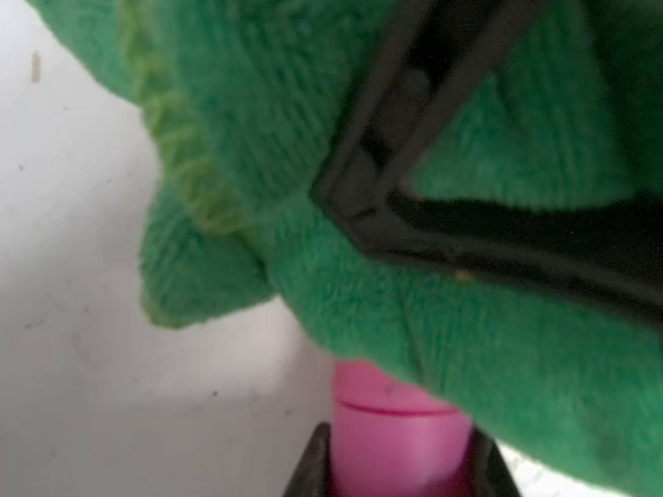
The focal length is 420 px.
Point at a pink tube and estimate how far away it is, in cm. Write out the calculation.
Pixel: (400, 436)
Edge pixels: (330, 460), (467, 460)
Size in pixels = 467 - 330 = 137 px
Real size ≈ 2.7 cm
Depth = focal length × real size / size in pixels = 420 × 2.7 / 137 = 8.3 cm
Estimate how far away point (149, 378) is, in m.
0.100
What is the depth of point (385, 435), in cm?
8.1
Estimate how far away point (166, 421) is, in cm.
9.9
